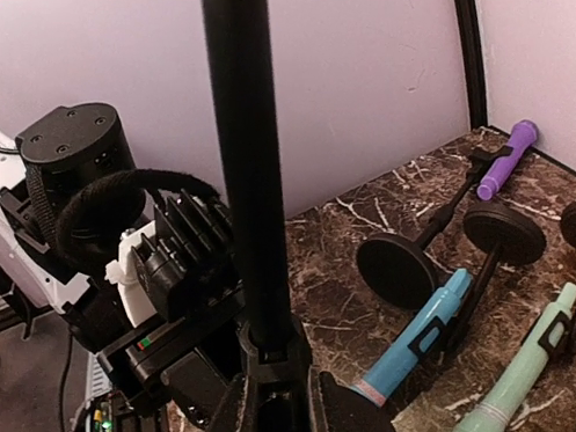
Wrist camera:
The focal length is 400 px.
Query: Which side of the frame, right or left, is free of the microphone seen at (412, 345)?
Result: left
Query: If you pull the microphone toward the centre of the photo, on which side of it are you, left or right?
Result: left
